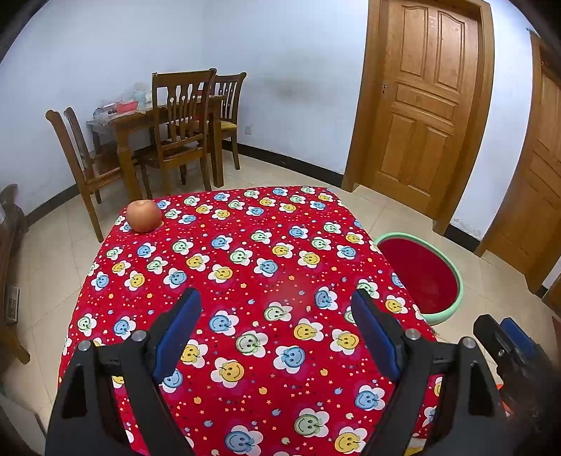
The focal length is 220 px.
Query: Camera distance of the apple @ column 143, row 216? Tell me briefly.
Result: The camera is separated from the apple @ column 143, row 216 by 363 millimetres.
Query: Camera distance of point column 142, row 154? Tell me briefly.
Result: The camera is separated from point column 142, row 154 by 1155 millimetres.
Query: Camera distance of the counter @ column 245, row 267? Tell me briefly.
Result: The camera is separated from the counter @ column 245, row 267 by 334 millimetres.
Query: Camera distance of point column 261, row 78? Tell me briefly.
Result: The camera is separated from point column 261, row 78 by 1714 millimetres.
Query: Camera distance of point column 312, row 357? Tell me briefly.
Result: The camera is separated from point column 312, row 357 by 222 millimetres.
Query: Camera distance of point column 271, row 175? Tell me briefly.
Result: The camera is separated from point column 271, row 175 by 1931 millimetres.
